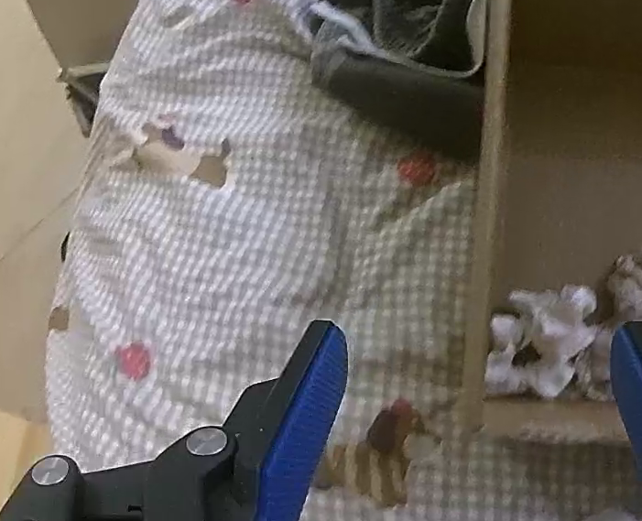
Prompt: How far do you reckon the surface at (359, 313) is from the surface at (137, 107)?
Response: Approximately 22.1 cm

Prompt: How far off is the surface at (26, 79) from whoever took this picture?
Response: Approximately 126.2 cm

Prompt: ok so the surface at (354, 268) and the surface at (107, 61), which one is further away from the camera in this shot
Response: The surface at (107, 61)

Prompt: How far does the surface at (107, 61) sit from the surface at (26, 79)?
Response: Approximately 53.4 cm

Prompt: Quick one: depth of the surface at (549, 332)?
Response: Approximately 20.8 cm

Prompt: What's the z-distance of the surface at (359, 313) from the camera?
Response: Approximately 27.6 cm

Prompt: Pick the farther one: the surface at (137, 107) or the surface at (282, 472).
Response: The surface at (137, 107)

